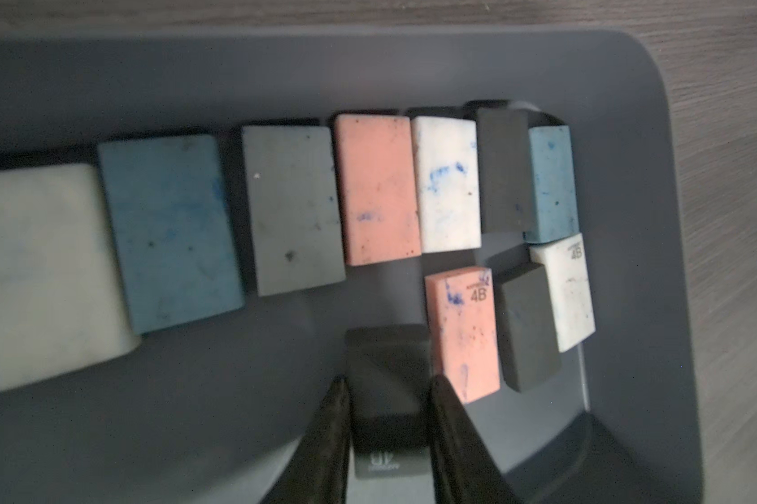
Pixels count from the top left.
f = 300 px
the pink eraser at (461,334) horizontal offset from tool tip (centimetres; count right as positive): +2.8
gripper approach offset of the tray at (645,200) (centimetres): 4.6
measured depth of the pink eraser at (461,334) (centimetres): 10.8
range to the black eraser at (386,362) from gripper tips (centimetres): 2.0
wrist-cam fingertip alignment to the tray (centimetres; positive means right and up): (+10.1, +4.4)
